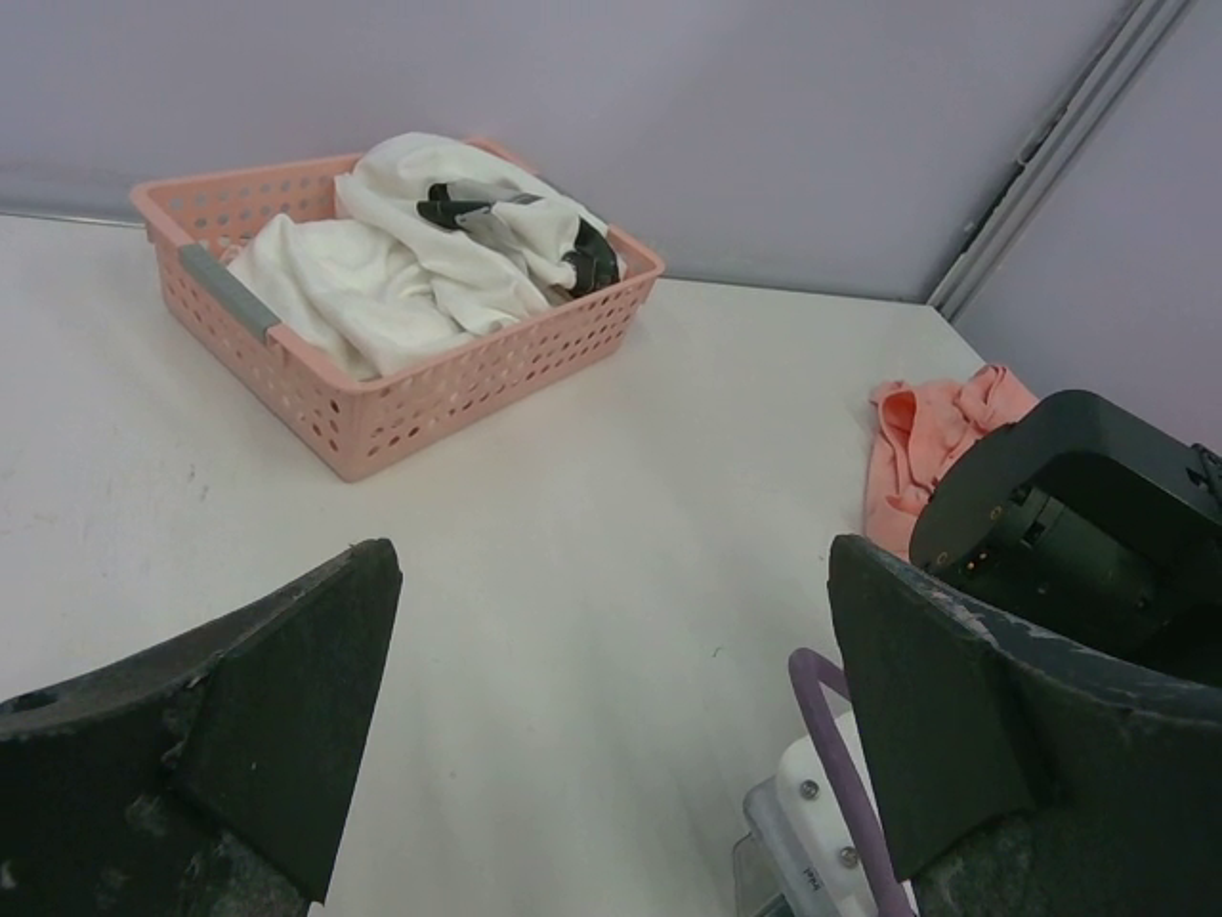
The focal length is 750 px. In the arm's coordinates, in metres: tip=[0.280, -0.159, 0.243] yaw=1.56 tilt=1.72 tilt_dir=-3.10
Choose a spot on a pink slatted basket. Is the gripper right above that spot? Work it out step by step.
Pink slatted basket: pixel (363, 425)
Spot straight below the gripper: below the image
Error right in the image ~ -0.085 m
Error up in the image ~ 0.211 m
Image right, in the arm's axes = (cos(yaw), sin(yaw)) = (cos(1.56), sin(1.56)) = (0.011, 1.000)
Image up, in the arm's axes = (-sin(yaw), cos(yaw)) = (-1.000, 0.011)
Move = error right * image right + error up * image up = -0.085 * (0.011, 1.000) + 0.211 * (-1.000, 0.011) = (-0.212, -0.083) m
New position = tip + move = (0.280, -0.159) + (-0.212, -0.083) = (0.068, -0.242) m
Distance to move = sqrt((-0.212)**2 + (-0.083)**2) = 0.228 m
Lined up (within 0.02 m)? 0.228 >= 0.02, so no
